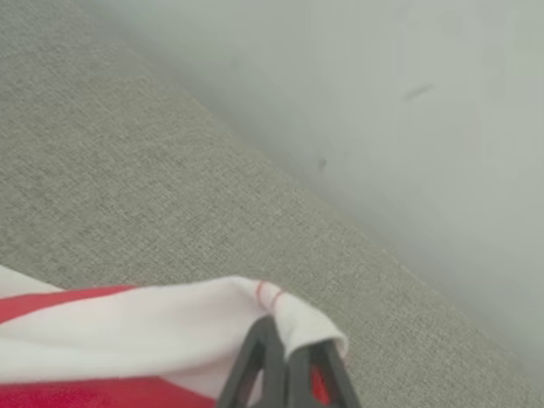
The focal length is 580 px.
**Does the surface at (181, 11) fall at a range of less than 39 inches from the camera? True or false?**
True

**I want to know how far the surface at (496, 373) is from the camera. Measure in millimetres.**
224

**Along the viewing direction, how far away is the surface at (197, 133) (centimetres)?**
26.2

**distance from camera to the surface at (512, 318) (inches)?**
15.5

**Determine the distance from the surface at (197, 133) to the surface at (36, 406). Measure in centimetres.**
13.9

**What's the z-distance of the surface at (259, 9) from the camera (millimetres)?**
409

